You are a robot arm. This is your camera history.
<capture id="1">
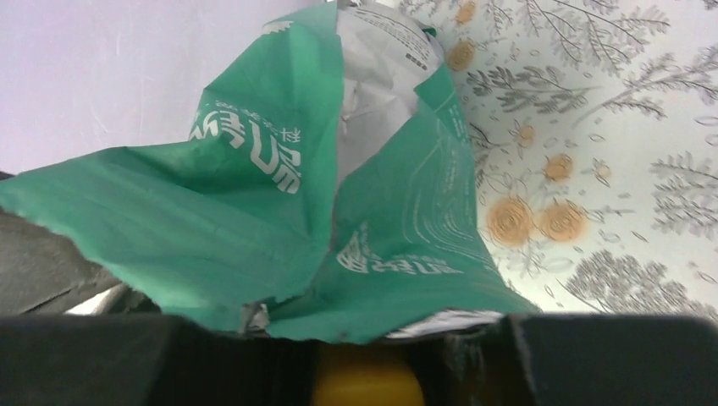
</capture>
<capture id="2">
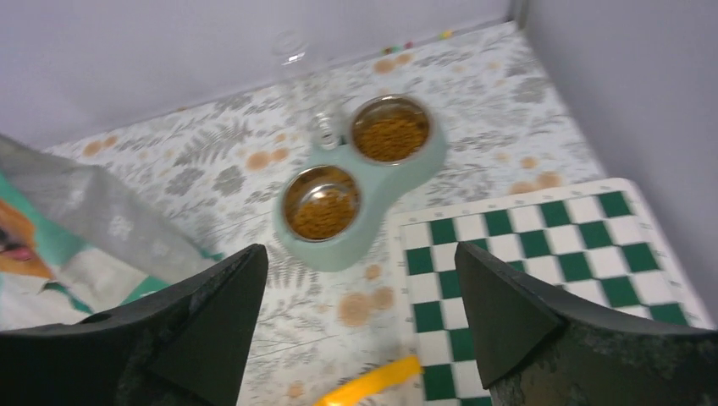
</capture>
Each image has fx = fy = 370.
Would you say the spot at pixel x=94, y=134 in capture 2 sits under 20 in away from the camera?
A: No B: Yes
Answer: A
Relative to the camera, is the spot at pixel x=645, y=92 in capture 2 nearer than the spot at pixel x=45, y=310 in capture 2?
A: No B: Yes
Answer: A
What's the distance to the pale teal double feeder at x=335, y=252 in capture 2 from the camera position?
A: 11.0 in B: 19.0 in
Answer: B
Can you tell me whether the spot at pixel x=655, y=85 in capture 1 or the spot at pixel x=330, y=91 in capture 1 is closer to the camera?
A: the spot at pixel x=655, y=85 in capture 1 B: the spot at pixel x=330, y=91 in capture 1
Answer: B
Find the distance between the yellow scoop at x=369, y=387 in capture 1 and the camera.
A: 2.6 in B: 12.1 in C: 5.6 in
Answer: A
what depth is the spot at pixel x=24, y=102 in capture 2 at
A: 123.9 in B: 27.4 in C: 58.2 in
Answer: B
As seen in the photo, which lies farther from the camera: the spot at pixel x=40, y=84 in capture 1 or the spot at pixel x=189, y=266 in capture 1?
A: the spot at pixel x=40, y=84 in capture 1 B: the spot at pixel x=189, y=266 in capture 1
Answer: A
